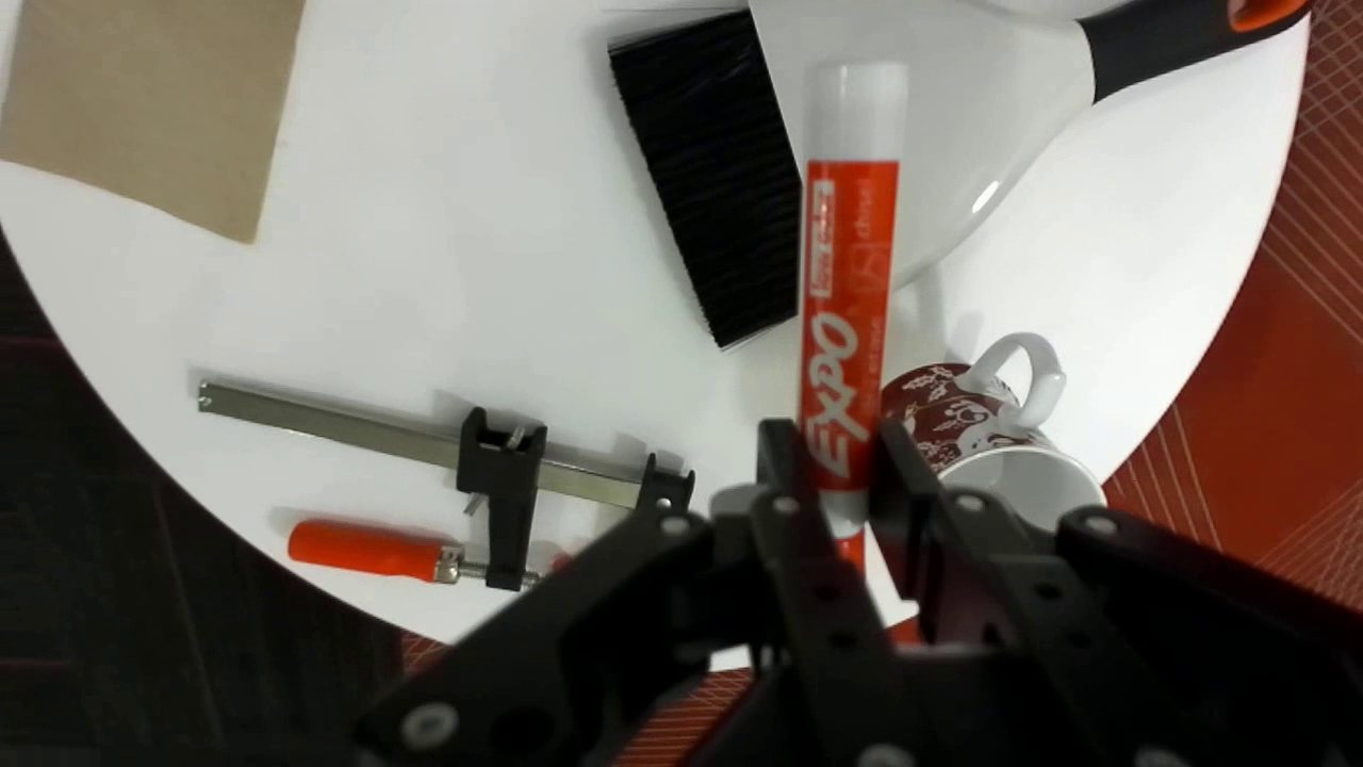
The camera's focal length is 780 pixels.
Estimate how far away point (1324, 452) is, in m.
0.769
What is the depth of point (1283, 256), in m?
0.683
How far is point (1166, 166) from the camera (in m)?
0.366
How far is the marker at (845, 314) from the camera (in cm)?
14.3
